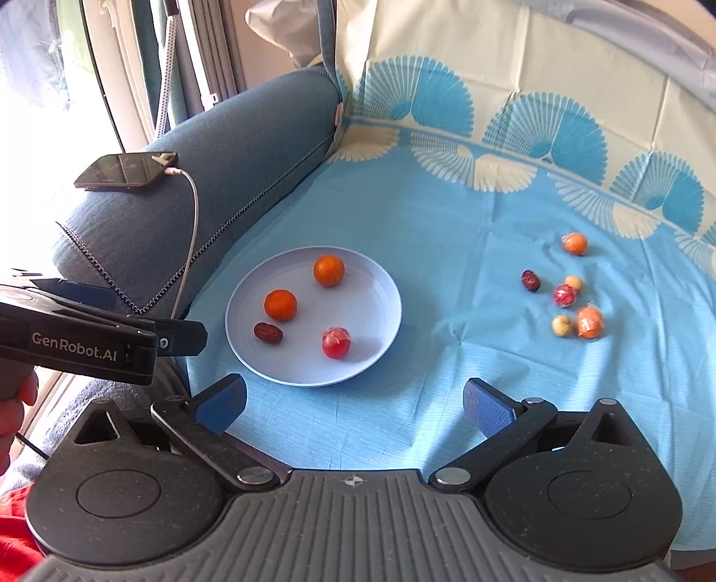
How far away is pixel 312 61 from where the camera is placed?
27.21 inches

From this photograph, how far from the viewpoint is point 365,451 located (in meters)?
0.294

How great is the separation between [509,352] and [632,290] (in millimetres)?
270

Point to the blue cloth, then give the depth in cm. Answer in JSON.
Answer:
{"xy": [448, 224], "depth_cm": 50.2}

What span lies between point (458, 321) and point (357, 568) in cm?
36.8

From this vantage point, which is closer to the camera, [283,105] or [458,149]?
[283,105]

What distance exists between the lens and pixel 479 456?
0.064 m

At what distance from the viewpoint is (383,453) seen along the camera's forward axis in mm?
292

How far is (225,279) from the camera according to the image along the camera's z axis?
0.410 meters

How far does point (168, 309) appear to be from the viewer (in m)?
0.364

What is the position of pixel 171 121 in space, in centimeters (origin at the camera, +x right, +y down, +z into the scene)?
(-52.0, -50.3, 74.4)

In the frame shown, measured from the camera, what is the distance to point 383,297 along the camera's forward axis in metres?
0.395

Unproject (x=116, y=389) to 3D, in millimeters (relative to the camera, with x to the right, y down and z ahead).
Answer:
(-239, 89, 265)

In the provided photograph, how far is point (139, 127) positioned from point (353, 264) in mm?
1052

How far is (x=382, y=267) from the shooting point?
0.449m

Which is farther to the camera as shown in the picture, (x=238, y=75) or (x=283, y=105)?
(x=238, y=75)

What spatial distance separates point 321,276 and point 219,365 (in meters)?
0.161

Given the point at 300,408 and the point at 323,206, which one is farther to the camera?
the point at 323,206
